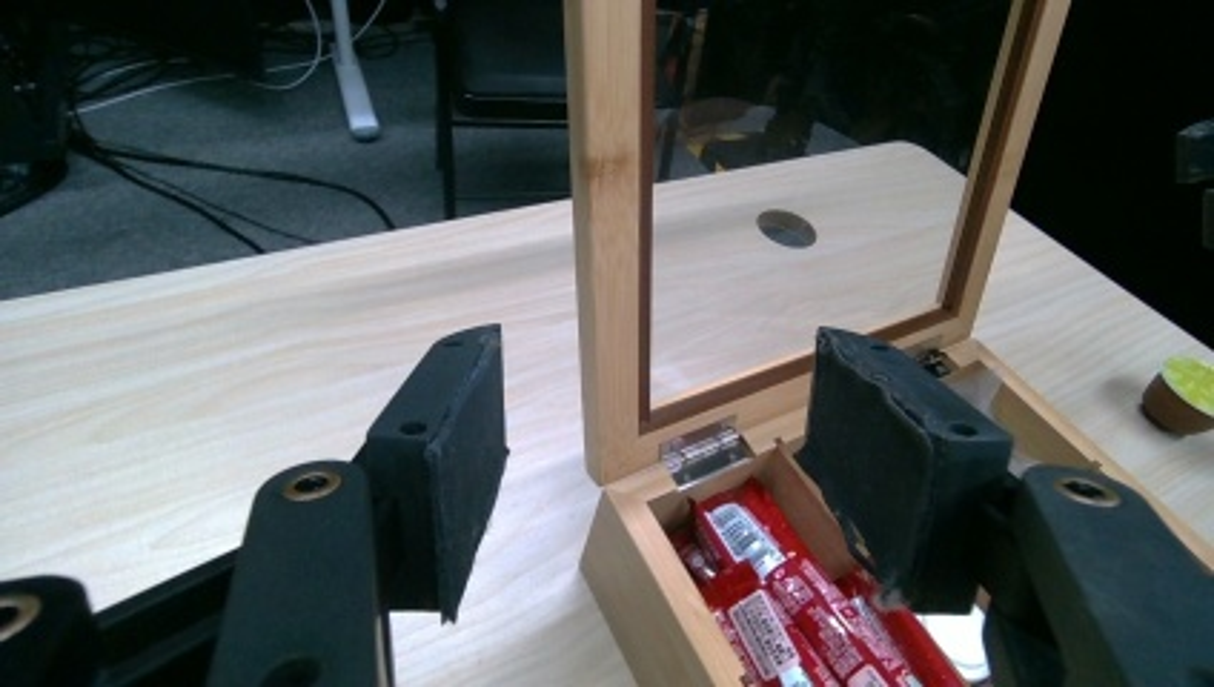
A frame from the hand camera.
> Tell me which way the lid should move sideways to be centred in the frame.
left
> Pretend the robot grabs the metal hinge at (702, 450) and brings it to the box at (886, 221). Does the gripper carry it left or right in the frame?
right
> For moving the box at (886, 221) to the metal hinge, state the direction in the image: up or down.
down
> To reach the metal hinge in this image, which way should the lid go vertically?
down
> Estimate the width of the metal hinge: is it above 30 mm? True or false?
false
